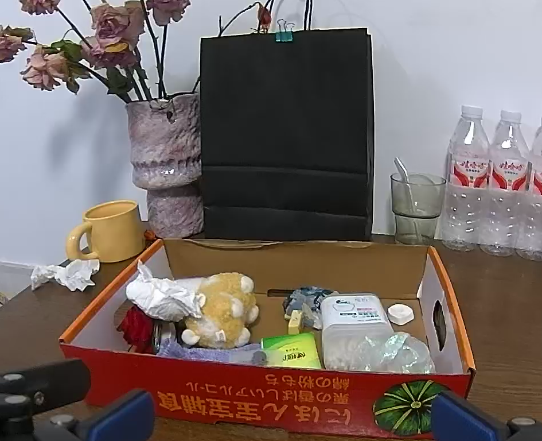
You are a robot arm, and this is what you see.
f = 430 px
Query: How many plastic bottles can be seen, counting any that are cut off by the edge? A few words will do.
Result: Three bottles
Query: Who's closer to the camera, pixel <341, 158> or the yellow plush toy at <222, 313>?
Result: The yellow plush toy at <222, 313>, I think.
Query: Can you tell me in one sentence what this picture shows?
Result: A gripper faces an open red cardboard box of assorted items, including a plush toy and a white tub, on a brown table with a vase of flowers, a black paper bag, a mug, a glass and plastic bottles behind it.
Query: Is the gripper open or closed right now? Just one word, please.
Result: Open
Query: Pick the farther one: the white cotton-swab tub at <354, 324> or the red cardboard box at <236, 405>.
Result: The white cotton-swab tub is further away.
